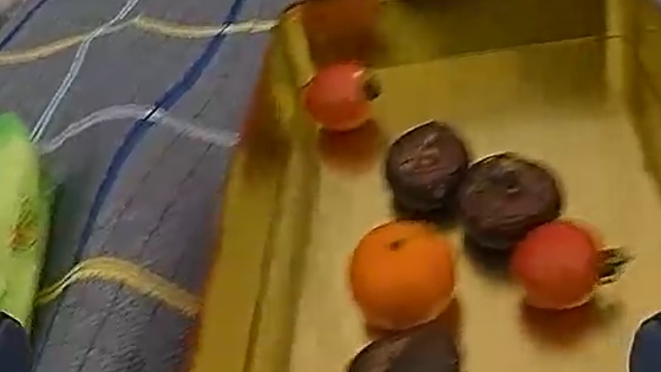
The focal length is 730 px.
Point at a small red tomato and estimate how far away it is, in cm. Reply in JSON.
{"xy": [561, 263], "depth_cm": 23.0}
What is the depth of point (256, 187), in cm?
28.9
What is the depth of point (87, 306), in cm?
26.1
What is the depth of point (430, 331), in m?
0.219
